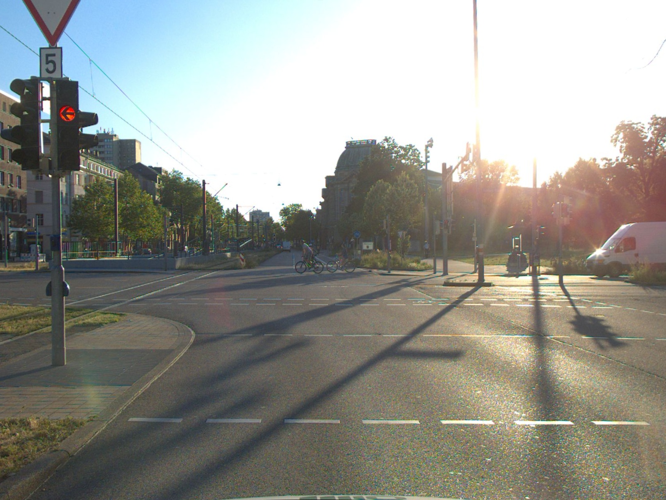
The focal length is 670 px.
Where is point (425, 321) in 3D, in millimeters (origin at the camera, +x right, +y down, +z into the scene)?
(1926, 1424, 14053)

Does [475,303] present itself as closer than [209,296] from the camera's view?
Yes

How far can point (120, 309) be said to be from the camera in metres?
16.8

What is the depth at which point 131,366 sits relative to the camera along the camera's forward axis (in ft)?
28.2

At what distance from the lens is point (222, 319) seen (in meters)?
14.2

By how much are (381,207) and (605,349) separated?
5912cm

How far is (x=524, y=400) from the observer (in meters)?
6.79

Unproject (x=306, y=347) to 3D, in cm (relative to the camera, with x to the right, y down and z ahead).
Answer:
(-42, 143, 1031)

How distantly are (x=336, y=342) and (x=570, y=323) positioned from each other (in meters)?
5.69

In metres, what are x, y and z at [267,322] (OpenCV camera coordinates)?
(-1.34, 1.41, 13.73)

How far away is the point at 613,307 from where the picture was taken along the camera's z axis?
18.0 meters

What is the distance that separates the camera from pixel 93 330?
483 inches

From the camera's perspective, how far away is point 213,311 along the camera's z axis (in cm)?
1587

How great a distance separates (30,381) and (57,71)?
370 cm

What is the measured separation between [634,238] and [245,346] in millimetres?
30418

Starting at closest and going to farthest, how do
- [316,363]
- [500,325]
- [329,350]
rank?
1. [316,363]
2. [329,350]
3. [500,325]

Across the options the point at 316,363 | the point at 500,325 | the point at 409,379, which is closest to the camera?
the point at 409,379

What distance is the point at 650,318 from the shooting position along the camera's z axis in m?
15.7

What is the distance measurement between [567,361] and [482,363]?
1.23 meters

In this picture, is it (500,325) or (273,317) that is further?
(273,317)

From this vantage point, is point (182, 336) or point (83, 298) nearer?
point (182, 336)

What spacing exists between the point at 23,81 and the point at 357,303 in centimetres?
1144

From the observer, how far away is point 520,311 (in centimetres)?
1616
